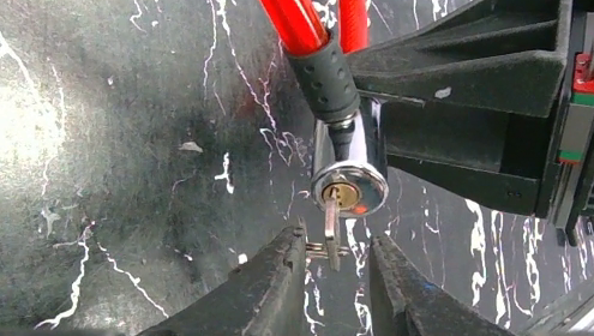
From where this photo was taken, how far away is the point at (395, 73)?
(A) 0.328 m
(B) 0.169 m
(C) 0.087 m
B
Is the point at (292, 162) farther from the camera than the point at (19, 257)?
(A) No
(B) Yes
B
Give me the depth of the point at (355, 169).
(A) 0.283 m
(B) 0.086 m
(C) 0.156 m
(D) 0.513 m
C
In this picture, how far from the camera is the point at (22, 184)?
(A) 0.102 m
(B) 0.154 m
B
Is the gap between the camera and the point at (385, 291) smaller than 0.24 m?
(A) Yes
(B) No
A
